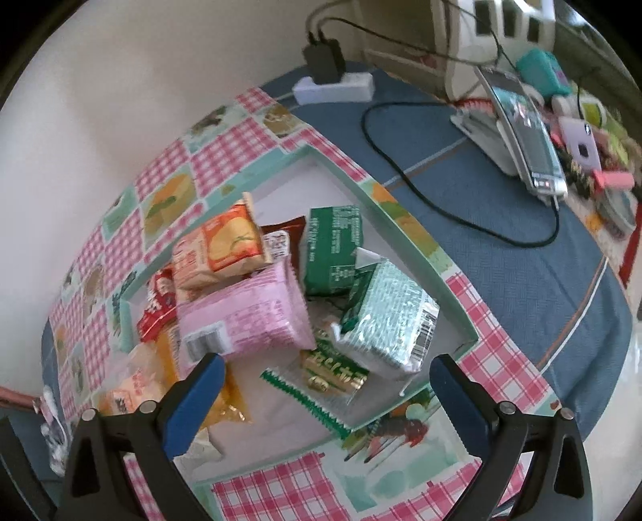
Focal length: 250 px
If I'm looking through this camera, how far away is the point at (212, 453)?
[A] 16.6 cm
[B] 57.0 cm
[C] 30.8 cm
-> [A]
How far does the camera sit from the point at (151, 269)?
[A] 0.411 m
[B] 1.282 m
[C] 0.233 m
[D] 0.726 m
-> [C]
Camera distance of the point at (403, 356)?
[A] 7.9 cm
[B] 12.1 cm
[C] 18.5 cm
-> [B]
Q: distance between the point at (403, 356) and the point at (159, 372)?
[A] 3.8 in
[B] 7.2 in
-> [B]
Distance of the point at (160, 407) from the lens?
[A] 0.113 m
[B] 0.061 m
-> [B]
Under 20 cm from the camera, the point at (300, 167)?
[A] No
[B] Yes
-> [A]
